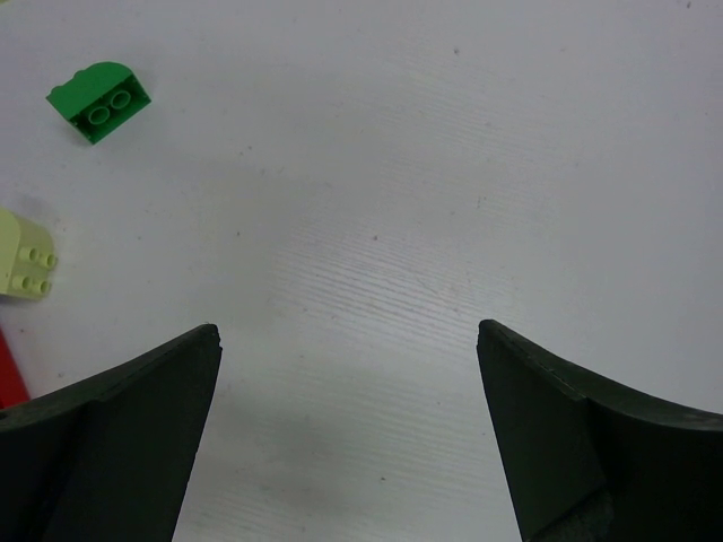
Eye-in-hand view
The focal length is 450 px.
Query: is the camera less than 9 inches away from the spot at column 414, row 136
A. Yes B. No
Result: B. No
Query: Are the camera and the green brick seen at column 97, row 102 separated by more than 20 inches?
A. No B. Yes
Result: A. No
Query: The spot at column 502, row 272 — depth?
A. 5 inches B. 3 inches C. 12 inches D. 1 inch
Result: C. 12 inches
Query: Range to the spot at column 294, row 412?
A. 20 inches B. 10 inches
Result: B. 10 inches
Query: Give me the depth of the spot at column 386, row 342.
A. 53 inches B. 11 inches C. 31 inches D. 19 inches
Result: B. 11 inches
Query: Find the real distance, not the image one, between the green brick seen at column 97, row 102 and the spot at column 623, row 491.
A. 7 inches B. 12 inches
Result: B. 12 inches
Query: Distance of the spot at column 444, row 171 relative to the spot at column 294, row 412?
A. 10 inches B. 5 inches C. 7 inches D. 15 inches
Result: C. 7 inches
